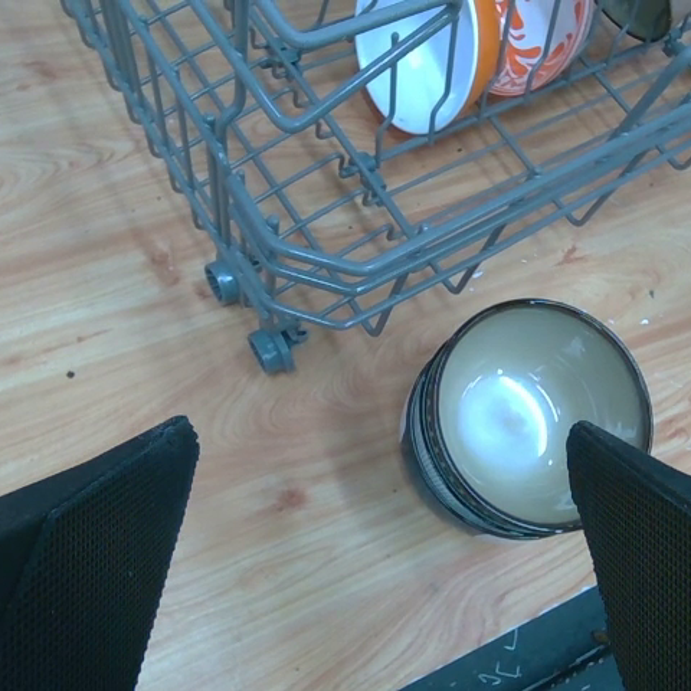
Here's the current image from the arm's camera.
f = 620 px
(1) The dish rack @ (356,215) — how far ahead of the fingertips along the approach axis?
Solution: about 10.6 in
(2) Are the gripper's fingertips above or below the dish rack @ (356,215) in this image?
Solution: below
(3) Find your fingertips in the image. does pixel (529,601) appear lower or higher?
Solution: lower
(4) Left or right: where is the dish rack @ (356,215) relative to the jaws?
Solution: left
